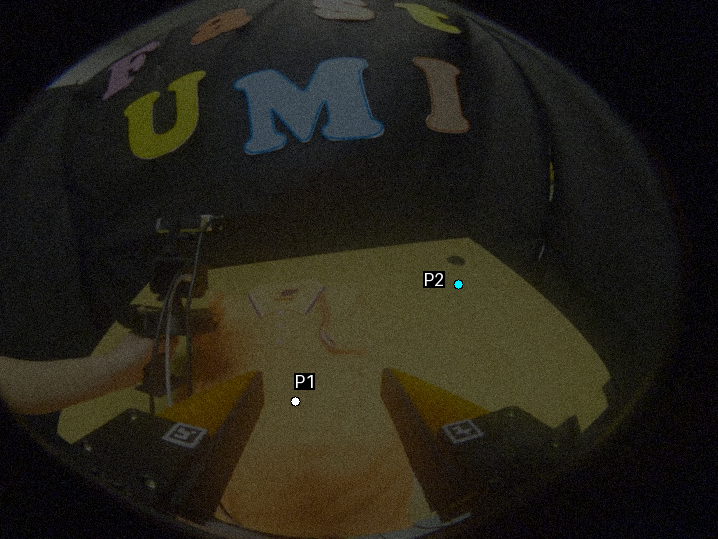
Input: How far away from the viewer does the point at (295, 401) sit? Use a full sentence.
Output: By my estimate, the point at (295, 401) is 27.2 cm from the camera.
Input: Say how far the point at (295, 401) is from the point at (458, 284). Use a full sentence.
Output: The distance separating the point at (295, 401) and the point at (458, 284) is roughly 43.2 cm.
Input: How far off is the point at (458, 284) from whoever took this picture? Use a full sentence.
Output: The distance from the camera to the point at (458, 284) is 52.1 cm.
